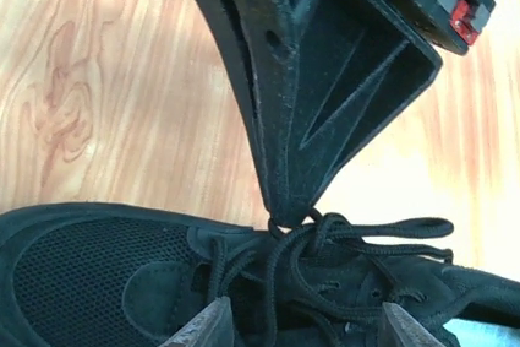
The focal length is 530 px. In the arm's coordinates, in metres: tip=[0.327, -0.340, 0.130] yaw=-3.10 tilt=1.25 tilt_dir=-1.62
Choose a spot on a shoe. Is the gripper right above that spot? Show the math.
Shoe: pixel (82, 277)
Going straight down, the gripper lands at: (277, 338)
Gap right in the picture ~ -0.067 m
Gap up in the picture ~ 0.019 m
Picture right, in the arm's axes = (cos(yaw), sin(yaw)) = (cos(-3.10), sin(-3.10)) = (-0.999, -0.042)
Picture up, in the arm's axes = (-sin(yaw), cos(yaw)) = (0.042, -0.999)
Move = gap right * picture right + gap up * picture up = -0.067 * (-0.999, -0.042) + 0.019 * (0.042, -0.999) = (0.068, -0.016) m
Target = tip + move = (0.327, -0.340) + (0.068, -0.016) = (0.395, -0.356) m
Distance to move = sqrt(0.068**2 + (-0.016)**2) = 0.070 m
Lined up (within 0.02 m)? 0.070 >= 0.02, so no
